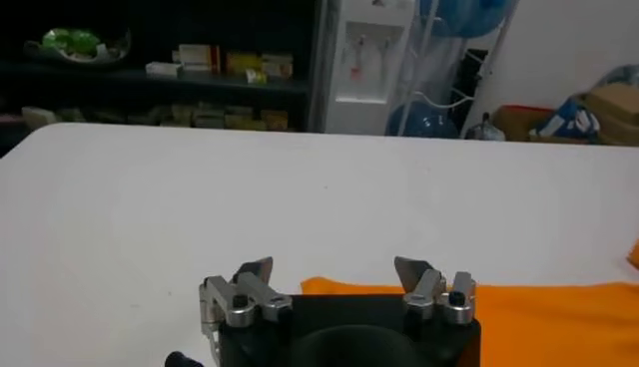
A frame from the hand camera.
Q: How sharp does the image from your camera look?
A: Somewhat soft and blurry
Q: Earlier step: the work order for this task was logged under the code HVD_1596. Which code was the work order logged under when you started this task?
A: HVD_1596
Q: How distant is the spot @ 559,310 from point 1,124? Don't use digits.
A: Eighty-one inches
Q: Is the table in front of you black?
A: No, the table is white.
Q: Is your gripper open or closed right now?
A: Your gripper is open, with a wide gap between its two fingers.
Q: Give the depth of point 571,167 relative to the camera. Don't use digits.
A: Eighteen inches
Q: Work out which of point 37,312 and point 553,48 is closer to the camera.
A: Point 37,312
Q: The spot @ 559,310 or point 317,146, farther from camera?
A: Point 317,146
